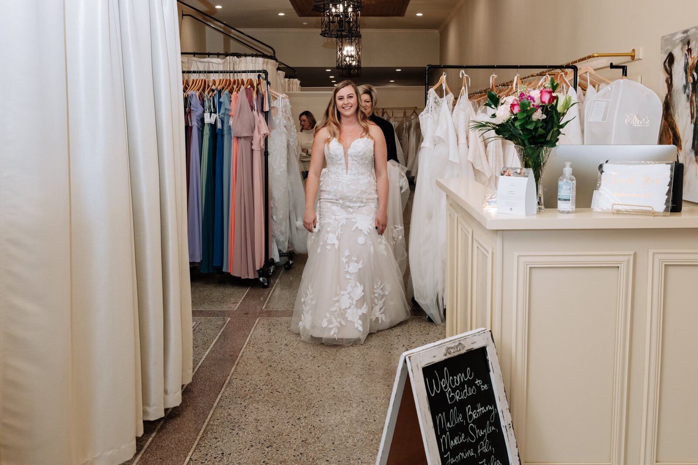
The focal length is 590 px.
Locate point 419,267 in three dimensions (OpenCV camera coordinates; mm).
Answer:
(473, 233, 3926)

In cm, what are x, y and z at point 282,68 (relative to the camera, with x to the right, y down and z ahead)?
(-122, -304, 1086)

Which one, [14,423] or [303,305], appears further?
[303,305]

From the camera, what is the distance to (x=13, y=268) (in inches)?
67.7

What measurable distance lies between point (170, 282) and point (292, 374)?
907mm

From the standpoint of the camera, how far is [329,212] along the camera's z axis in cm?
373

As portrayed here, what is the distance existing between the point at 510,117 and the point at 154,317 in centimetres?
155

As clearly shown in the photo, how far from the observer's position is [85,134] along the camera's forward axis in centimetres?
196

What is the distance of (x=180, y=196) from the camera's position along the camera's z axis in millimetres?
2650

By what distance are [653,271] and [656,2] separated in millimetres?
1953

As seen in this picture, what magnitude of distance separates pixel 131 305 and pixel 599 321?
5.28 ft

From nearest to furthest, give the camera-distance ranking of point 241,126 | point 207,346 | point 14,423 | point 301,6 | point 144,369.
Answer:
point 14,423 < point 144,369 < point 207,346 < point 241,126 < point 301,6

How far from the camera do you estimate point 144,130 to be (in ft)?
7.43

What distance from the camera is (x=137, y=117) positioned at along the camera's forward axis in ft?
7.36

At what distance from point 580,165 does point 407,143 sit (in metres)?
9.21

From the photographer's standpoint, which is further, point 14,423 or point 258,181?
point 258,181

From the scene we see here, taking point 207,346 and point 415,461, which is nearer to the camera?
point 415,461

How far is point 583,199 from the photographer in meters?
2.04

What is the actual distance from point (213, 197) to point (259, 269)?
705 millimetres

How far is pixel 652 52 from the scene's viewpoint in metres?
3.14

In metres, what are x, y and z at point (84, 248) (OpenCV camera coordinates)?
(-0.89, 0.05, 1.98)

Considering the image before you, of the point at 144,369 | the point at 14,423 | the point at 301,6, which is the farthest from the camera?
the point at 301,6

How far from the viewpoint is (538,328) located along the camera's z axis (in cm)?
187
